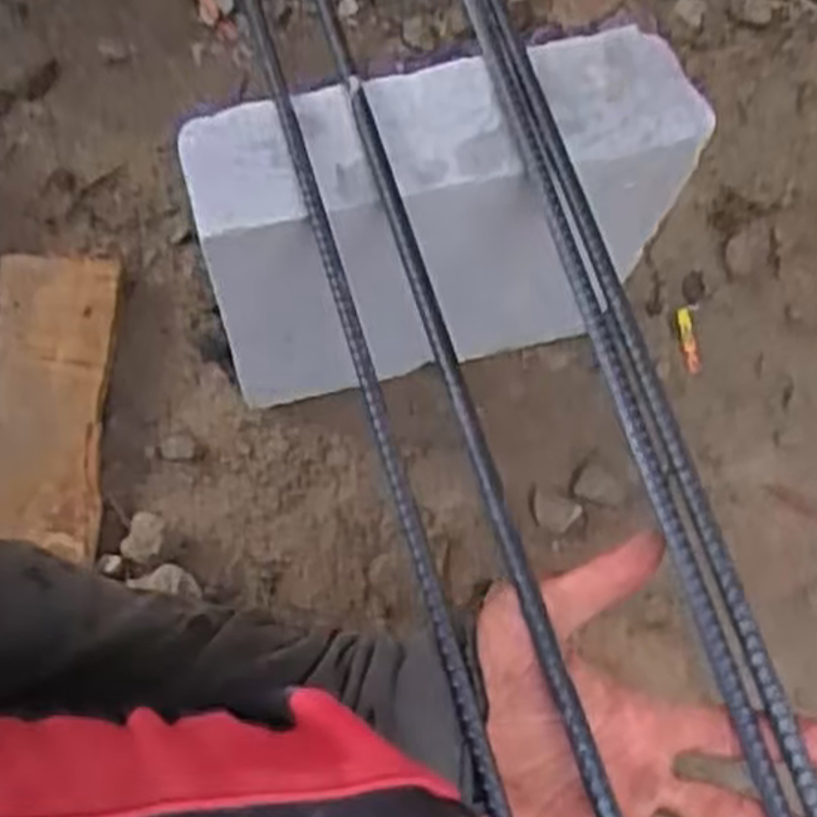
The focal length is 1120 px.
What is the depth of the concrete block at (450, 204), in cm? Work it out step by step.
Edge pixels: (199, 248), (714, 129)
True span ≈ 30.7 cm
Apparent span = √((714 − 199)² + (248 − 129)²) = 529 px
Depth = focal length × true span / apparent span = 1120 × 30.7 / 529 = 65.0 cm
